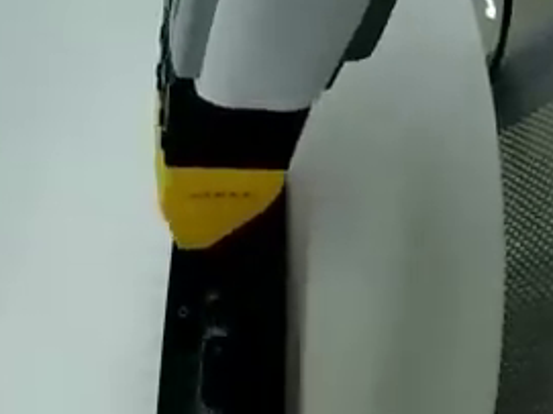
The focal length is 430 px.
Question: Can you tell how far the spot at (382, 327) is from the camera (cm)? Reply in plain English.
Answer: The distance from the camera to the spot at (382, 327) is 14.2cm.

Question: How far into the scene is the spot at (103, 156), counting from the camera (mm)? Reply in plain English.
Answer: Along the camera's viewing axis, the spot at (103, 156) is 163mm out.

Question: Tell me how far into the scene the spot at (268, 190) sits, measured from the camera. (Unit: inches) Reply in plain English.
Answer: The spot at (268, 190) is at a depth of 3.8in.

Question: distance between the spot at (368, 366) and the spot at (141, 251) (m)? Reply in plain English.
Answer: The real-world distance between the spot at (368, 366) and the spot at (141, 251) is approximately 0.088m.

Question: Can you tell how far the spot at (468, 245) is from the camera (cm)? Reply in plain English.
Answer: The estimated depth of the spot at (468, 245) from the camera is 15.9cm.

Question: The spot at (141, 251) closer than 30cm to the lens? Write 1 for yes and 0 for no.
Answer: 1

